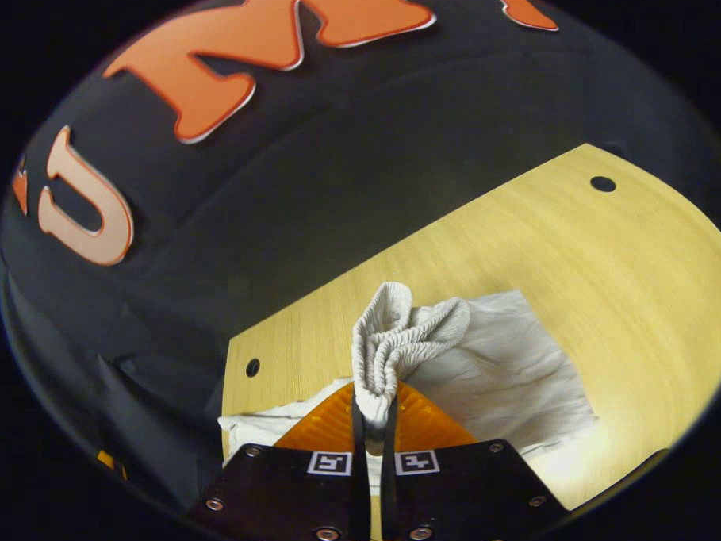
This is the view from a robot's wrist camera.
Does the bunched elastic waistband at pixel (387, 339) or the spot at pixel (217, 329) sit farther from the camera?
The spot at pixel (217, 329)
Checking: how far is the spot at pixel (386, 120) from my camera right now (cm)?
~37.5 centimetres
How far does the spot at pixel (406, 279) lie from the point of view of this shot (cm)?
~53.9 centimetres
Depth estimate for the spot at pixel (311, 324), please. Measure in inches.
~24.3 inches
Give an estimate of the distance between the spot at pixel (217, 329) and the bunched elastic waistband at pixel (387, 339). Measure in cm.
~67.6 centimetres
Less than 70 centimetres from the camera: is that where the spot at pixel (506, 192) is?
Yes
